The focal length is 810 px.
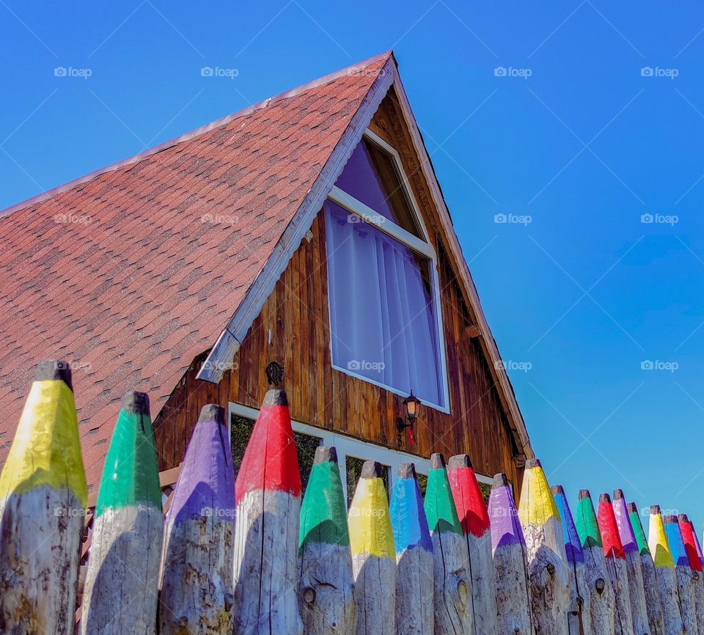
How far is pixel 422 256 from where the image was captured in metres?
8.70

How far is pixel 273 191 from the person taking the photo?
21.9ft

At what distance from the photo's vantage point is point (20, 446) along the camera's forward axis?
222 cm

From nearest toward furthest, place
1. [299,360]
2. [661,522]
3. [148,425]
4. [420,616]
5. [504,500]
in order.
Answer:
1. [148,425]
2. [420,616]
3. [504,500]
4. [661,522]
5. [299,360]

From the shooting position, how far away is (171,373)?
4.87 meters

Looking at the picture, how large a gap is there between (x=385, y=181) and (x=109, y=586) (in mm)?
6636

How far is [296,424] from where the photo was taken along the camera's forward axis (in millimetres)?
6254

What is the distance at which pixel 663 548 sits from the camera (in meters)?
5.10

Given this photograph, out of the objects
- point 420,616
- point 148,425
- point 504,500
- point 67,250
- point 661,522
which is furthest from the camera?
point 67,250

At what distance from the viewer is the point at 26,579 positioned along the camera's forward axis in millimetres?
2068

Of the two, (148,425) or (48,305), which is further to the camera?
(48,305)

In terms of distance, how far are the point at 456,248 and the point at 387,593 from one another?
6183 millimetres

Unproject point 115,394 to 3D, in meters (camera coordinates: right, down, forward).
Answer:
(-1.43, 0.46, 4.93)

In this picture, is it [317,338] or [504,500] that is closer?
[504,500]

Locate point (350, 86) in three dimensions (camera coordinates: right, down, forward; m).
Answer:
(-0.01, -2.26, 8.00)

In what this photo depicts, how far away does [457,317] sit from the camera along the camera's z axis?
29.5ft

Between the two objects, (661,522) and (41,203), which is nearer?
(661,522)

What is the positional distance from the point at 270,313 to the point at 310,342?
1.74ft

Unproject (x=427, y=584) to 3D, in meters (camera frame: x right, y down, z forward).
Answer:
(0.29, 1.02, 3.10)

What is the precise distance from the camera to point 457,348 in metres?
8.80

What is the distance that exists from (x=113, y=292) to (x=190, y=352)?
6.06 ft

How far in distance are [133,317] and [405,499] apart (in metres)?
3.32

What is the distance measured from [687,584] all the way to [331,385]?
3.02 metres
